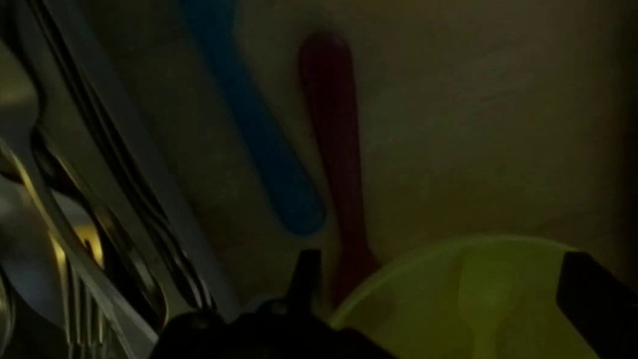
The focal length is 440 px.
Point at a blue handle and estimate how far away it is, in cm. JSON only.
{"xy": [296, 203], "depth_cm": 21.0}
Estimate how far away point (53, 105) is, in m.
0.157
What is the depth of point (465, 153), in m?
0.212
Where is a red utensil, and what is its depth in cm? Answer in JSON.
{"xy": [325, 53], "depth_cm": 18.4}
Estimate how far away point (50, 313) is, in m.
0.193
